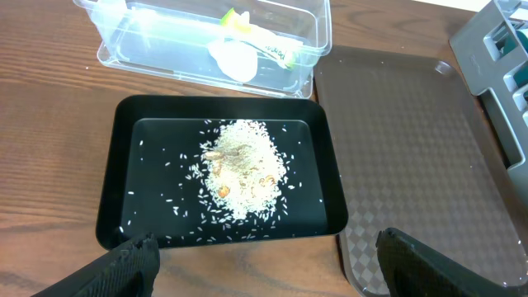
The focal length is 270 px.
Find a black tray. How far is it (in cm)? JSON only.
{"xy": [160, 120], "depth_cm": 36.7}
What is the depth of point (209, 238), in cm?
31.3
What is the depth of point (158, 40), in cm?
35.4
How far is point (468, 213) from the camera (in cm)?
39.0
